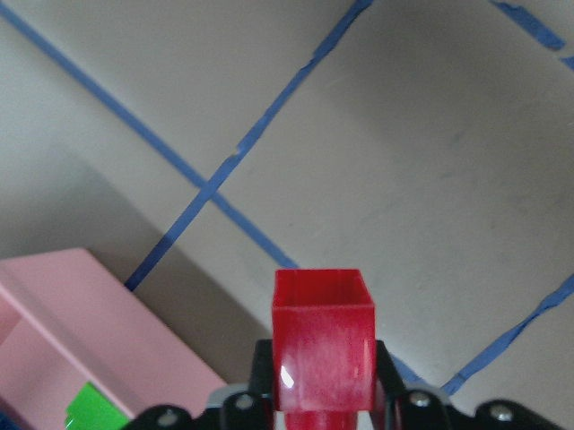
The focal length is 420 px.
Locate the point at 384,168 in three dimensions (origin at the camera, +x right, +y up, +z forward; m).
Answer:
(0.069, 0.033, 0.300)

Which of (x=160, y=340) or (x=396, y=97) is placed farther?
(x=160, y=340)

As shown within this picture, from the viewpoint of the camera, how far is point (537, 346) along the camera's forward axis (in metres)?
0.298

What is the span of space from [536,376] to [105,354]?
0.990 ft

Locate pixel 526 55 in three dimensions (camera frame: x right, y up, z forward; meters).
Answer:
(0.157, 0.106, 0.274)

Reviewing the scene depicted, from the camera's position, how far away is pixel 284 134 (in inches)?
12.21

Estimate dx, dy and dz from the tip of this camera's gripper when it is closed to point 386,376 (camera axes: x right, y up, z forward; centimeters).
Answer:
(1.9, 0.7, -3.0)

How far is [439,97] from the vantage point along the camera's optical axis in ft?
0.943

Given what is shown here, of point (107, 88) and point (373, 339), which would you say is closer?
point (373, 339)

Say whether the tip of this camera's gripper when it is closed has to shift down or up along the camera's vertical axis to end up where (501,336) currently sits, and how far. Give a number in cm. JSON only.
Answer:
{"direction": "down", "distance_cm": 3.0}

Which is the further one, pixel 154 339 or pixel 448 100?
pixel 154 339

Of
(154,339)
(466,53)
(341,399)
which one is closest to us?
(341,399)

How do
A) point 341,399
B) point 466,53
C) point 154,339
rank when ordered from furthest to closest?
point 154,339
point 466,53
point 341,399

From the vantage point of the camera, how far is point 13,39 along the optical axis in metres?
0.339

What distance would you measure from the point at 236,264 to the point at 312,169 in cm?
9.7

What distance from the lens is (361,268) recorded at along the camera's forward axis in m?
0.313

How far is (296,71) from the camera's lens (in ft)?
0.993

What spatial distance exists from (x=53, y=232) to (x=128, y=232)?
0.071 m

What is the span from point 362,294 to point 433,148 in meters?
0.180

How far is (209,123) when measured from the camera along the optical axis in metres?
0.320

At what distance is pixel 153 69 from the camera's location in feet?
1.055

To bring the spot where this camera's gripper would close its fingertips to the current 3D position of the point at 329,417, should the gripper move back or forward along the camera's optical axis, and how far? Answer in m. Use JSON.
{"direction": "back", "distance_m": 0.025}

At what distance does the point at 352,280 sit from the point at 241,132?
189mm

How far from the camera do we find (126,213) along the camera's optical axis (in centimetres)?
34.2

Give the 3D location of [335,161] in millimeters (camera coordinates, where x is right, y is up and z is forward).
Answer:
(34, 39, 306)

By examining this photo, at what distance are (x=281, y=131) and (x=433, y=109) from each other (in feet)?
0.357

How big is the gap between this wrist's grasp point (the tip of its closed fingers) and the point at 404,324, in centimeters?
17.2
